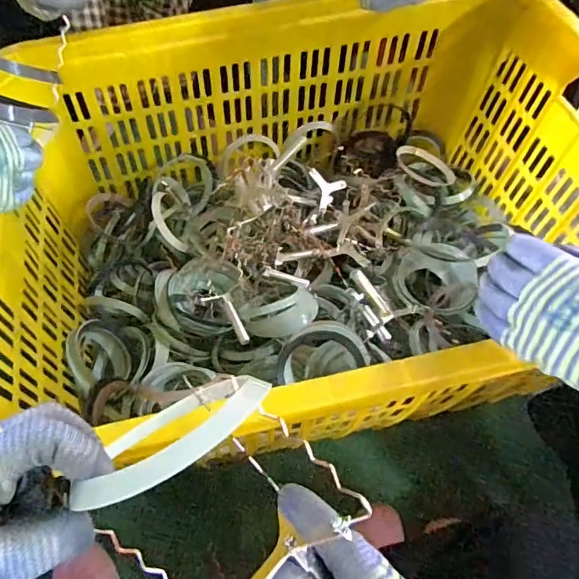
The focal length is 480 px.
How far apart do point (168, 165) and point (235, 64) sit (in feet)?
0.696

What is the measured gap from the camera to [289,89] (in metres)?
0.809

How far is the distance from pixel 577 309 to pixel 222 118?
25.10 inches

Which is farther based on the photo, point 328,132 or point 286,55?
point 328,132

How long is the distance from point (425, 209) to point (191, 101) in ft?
1.462

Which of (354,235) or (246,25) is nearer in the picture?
(246,25)

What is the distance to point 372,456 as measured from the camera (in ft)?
2.604

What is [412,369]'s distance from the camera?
0.418 meters

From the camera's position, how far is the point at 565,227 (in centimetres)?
75.1

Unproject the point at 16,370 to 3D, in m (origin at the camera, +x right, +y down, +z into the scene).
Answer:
(-0.311, 0.090, 0.521)

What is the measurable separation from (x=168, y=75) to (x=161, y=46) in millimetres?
44

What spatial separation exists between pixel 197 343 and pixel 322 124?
0.458 metres

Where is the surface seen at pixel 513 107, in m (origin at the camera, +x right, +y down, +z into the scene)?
(0.343, -0.286, 0.793)

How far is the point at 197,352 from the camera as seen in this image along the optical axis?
29.82 inches

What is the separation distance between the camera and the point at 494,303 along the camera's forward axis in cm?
41.0

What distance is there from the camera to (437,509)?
75.2 centimetres

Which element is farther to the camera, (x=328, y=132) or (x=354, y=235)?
(x=328, y=132)

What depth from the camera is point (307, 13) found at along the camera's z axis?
2.363 ft

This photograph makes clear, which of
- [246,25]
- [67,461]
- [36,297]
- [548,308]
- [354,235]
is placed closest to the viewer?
[67,461]

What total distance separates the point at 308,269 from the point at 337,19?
39.0cm

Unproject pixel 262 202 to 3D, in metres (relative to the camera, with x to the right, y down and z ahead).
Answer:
(-0.048, -0.142, 0.773)

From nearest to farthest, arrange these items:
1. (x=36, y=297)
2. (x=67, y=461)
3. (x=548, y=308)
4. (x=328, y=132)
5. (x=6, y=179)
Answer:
(x=67, y=461) → (x=548, y=308) → (x=6, y=179) → (x=36, y=297) → (x=328, y=132)

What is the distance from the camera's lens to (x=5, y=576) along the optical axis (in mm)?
199
